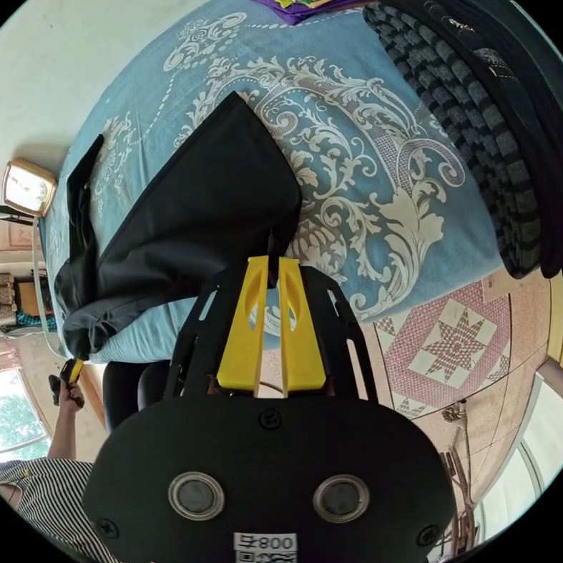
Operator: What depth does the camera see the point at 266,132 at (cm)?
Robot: About 18.9 cm
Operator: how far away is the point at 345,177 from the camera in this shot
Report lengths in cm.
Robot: About 17.1 cm
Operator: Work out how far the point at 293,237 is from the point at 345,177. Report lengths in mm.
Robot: About 79 mm
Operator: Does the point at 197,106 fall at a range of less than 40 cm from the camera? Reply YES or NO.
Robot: YES
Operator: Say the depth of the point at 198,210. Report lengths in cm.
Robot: About 23.1 cm
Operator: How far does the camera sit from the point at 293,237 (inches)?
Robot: About 7.7 in
